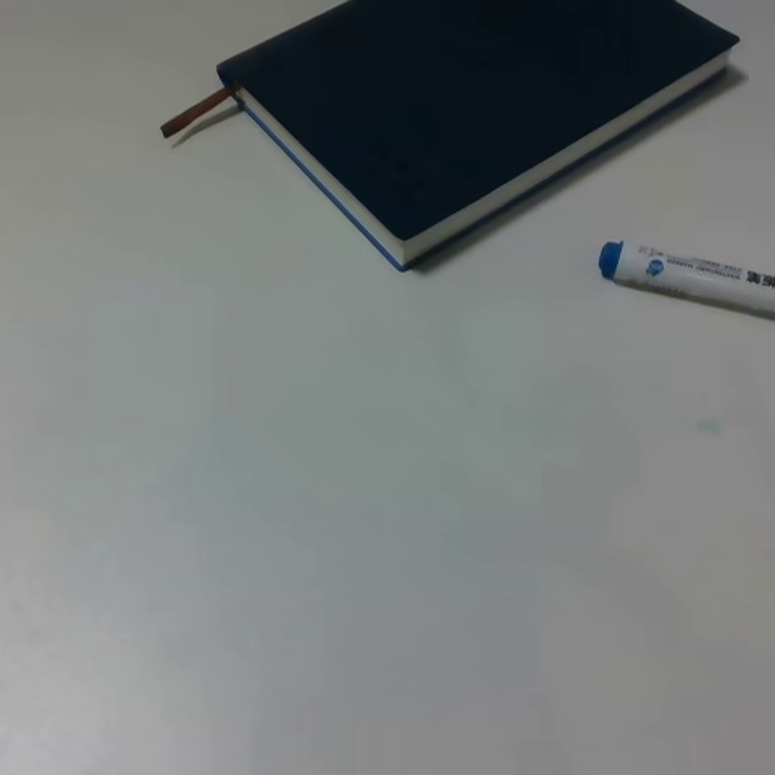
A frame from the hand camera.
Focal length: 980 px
The tool-frame vertical offset from the gripper line to the notebook comes out to 0.6 in up.
Relative to my fingers, the notebook is on my right.
The notebook appears at a camera distance of 18.7 in.
